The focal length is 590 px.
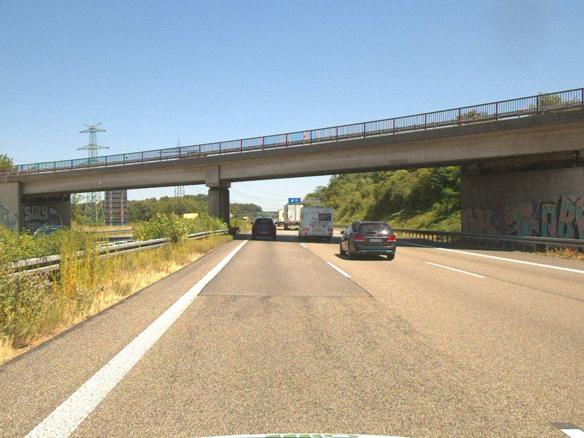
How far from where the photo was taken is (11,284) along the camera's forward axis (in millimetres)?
7729

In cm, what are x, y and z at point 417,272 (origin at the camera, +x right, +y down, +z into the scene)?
(377, 152, 1785)

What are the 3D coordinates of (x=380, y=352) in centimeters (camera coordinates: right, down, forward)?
(104, 149, 693)

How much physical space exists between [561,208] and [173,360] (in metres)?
31.4

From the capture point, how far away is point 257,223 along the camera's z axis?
45319 millimetres

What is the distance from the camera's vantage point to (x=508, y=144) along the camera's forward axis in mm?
33454

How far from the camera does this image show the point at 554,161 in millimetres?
36512

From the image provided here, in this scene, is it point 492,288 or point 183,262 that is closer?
point 492,288

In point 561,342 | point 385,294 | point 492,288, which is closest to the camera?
point 561,342

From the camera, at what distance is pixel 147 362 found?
6.32m

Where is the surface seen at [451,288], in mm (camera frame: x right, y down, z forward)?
(3640, 1525, 13540)

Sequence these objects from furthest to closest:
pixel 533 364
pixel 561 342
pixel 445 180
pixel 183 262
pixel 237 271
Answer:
pixel 445 180, pixel 183 262, pixel 237 271, pixel 561 342, pixel 533 364

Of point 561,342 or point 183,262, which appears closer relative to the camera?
point 561,342

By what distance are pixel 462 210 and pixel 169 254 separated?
1368 inches

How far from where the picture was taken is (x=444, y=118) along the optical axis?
35202mm

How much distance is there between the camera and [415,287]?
1374 cm

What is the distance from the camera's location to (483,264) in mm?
20832

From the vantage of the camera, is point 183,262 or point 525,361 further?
point 183,262

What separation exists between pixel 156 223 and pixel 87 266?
14361mm

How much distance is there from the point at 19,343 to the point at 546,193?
3353 centimetres

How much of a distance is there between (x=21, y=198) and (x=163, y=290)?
54.5 m

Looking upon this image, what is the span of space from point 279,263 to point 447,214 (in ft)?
139

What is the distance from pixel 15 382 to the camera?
549 cm
